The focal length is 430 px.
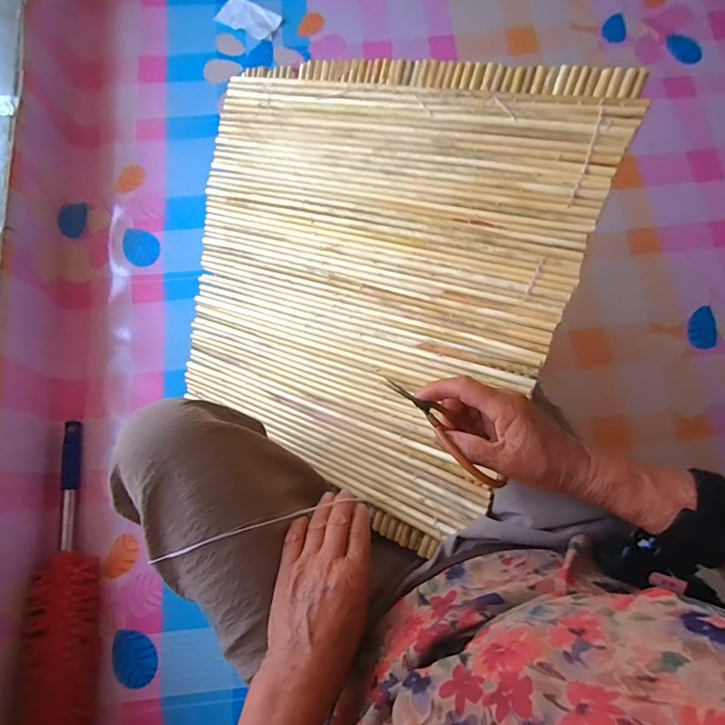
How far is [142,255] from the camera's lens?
0.849m

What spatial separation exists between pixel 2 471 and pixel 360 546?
584 millimetres

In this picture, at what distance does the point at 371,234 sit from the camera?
1.516 ft

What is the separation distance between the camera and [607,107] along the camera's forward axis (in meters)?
0.368

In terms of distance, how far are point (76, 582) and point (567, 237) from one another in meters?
0.797

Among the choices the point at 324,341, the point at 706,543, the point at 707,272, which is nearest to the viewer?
the point at 706,543

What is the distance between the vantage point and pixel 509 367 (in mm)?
392

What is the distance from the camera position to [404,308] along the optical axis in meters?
0.444

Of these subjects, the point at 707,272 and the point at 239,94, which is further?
the point at 707,272

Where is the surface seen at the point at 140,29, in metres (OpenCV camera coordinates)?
(-0.464, -0.692, 0.959)

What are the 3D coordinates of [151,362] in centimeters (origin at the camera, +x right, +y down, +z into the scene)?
(-39.2, 0.4, 81.3)

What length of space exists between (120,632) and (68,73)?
3.392ft

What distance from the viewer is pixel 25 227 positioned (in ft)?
2.408

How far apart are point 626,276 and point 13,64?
3.716 feet

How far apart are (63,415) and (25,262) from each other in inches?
10.05

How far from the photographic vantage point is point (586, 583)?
12.23 inches

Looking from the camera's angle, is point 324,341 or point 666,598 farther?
point 324,341

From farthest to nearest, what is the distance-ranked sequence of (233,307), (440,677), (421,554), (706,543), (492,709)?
1. (233,307)
2. (421,554)
3. (706,543)
4. (440,677)
5. (492,709)

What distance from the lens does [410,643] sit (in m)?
0.300

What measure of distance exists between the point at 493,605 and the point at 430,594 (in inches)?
2.10

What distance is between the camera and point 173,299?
78.9 centimetres

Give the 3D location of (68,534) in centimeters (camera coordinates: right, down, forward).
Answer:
(-47.9, 28.4, 69.7)
